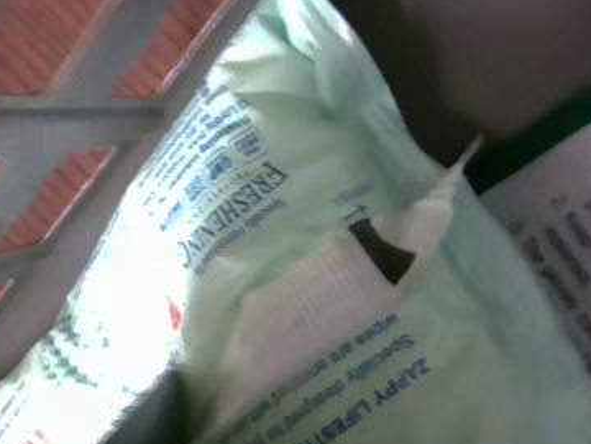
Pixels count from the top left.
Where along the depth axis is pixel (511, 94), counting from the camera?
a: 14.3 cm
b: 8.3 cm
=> b
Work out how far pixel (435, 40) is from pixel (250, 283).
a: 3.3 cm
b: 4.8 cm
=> b
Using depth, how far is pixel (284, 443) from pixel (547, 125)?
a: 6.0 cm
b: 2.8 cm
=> a
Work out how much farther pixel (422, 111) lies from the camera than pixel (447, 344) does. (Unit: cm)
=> 2.3 cm
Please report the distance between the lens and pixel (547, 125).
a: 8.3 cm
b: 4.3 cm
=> a
